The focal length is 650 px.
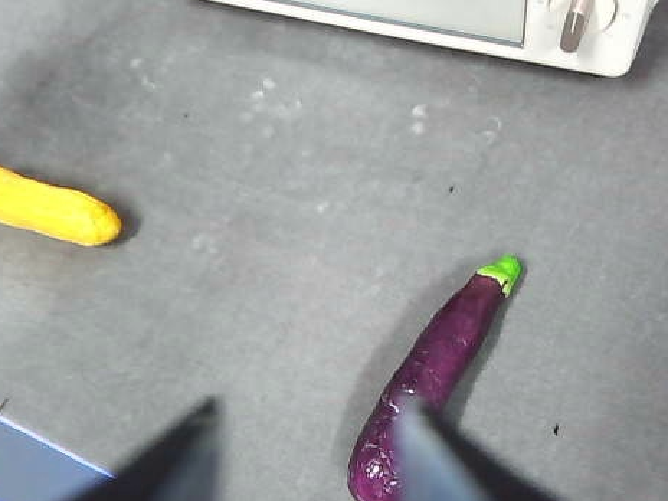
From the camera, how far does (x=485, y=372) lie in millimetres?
373

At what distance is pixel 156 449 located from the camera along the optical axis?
10.1 cm

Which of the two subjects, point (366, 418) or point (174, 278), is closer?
point (366, 418)

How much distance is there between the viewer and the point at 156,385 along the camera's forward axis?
1.343 ft

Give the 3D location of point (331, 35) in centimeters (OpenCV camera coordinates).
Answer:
(-0.2, -16.6, 51.2)

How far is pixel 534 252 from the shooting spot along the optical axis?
0.400 metres

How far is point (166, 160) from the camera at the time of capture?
489 millimetres

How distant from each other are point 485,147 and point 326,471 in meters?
0.234

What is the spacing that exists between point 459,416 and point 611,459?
79mm

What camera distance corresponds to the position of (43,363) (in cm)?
43.2

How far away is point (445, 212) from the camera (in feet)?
1.392

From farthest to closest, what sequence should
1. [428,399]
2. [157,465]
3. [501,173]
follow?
[501,173]
[428,399]
[157,465]

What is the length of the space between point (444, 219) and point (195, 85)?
9.11 inches

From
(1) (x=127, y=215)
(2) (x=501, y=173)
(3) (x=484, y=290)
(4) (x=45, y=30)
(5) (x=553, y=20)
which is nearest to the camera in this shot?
(3) (x=484, y=290)

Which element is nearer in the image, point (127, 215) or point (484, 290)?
point (484, 290)

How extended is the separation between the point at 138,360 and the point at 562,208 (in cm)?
28.7

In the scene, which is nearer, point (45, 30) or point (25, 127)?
point (25, 127)

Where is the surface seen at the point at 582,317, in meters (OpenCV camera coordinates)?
(0.143, 0.039, 0.377)

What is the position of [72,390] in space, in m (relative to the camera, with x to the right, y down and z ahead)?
(-0.172, 0.093, 0.419)

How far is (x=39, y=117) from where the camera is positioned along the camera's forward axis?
53.5 cm

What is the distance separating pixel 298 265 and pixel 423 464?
0.328m

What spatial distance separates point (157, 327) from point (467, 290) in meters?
0.204

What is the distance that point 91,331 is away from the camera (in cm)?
43.6
